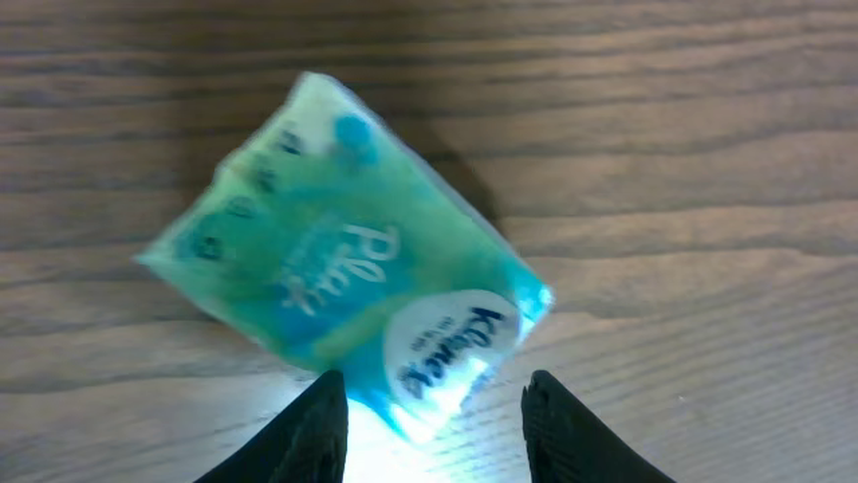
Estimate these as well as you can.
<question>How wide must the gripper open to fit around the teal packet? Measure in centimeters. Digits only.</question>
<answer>6.8</answer>
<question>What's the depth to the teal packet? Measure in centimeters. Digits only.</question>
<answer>8.7</answer>
